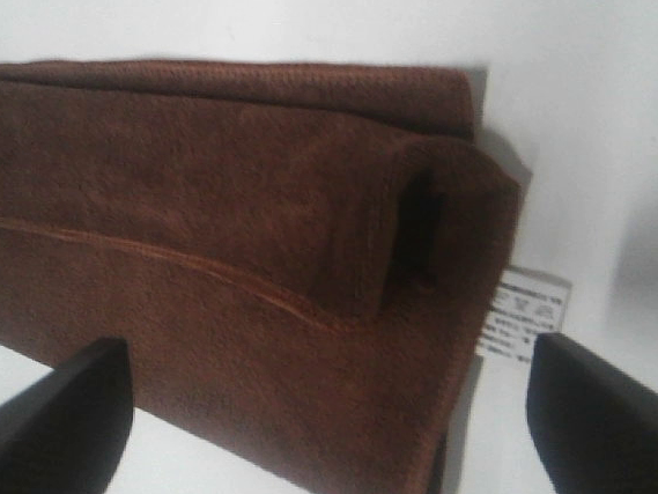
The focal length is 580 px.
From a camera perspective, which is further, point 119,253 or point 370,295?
point 119,253

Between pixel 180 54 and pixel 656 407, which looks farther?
pixel 180 54

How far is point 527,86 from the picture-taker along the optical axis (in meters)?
0.160

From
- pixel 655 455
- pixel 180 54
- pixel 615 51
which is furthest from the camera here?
pixel 180 54

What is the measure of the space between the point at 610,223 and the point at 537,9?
0.199 feet

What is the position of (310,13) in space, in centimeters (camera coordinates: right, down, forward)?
(-0.6, -7.7, 18.9)

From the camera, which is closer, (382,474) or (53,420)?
(53,420)

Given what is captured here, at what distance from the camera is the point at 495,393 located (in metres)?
0.183

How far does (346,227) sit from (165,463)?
0.151m

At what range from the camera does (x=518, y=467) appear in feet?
0.600

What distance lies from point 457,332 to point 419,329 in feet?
0.042

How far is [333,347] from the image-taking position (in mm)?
208

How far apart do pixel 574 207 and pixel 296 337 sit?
0.107 metres

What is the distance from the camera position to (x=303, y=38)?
0.192 metres

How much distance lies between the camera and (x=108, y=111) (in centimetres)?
24.3

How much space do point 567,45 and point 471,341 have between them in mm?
90

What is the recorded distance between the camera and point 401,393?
7.73 inches

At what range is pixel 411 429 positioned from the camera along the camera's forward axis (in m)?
0.196

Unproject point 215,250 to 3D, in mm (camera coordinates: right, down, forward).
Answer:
(-44, 1, 223)

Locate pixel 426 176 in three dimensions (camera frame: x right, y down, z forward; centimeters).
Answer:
(3.0, -2.2, 17.9)

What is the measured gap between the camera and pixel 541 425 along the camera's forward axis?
11.6 centimetres

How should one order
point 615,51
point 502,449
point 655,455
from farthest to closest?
point 502,449, point 615,51, point 655,455

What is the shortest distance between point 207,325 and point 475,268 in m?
0.114
